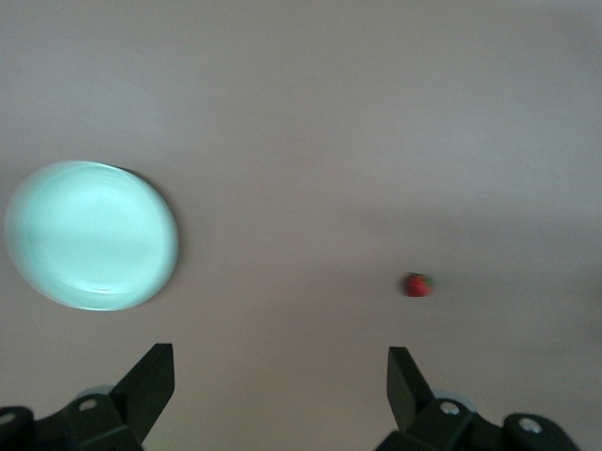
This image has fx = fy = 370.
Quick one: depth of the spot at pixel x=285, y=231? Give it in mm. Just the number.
511
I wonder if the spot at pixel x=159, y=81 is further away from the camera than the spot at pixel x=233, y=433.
No.
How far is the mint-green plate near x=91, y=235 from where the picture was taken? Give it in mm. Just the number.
489
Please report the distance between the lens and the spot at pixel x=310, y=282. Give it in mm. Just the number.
527
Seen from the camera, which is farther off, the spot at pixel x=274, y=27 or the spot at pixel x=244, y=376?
spot at pixel x=244, y=376
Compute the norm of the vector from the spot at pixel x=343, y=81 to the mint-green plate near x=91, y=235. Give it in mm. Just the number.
396
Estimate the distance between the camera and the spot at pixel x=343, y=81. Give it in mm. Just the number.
480
